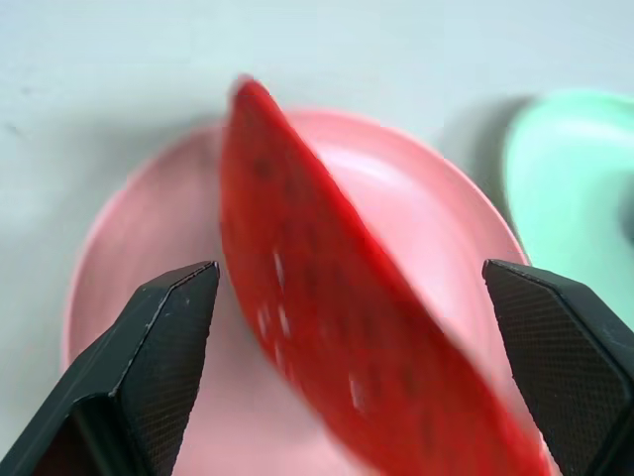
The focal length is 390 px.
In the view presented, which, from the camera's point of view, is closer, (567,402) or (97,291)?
(567,402)

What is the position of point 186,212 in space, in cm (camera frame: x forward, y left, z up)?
(17.7, 5.9, 1.2)

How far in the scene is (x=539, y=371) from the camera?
7.8 cm

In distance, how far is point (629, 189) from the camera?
25.7 cm

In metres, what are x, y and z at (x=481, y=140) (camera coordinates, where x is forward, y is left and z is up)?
(0.245, -0.104, 0.063)

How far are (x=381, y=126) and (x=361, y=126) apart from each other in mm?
11

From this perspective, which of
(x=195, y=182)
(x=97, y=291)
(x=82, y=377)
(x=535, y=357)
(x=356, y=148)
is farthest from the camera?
(x=356, y=148)

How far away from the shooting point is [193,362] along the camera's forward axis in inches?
3.22

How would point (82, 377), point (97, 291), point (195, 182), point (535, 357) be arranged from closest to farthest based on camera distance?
1. point (82, 377)
2. point (535, 357)
3. point (97, 291)
4. point (195, 182)

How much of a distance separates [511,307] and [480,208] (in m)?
0.12

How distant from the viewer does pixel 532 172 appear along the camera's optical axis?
239mm

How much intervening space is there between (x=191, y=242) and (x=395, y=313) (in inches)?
4.20

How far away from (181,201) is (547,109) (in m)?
0.23

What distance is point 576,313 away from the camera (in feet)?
0.23

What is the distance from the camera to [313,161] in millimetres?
109

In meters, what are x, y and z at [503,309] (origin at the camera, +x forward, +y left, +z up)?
(0.093, -0.045, -0.017)

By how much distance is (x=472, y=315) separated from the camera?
0.19 meters

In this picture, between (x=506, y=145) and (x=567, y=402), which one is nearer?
(x=567, y=402)

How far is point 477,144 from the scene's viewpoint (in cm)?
24.3

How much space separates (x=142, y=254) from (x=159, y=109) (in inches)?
3.44

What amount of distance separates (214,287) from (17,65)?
195mm

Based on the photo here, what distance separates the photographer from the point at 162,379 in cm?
6.8
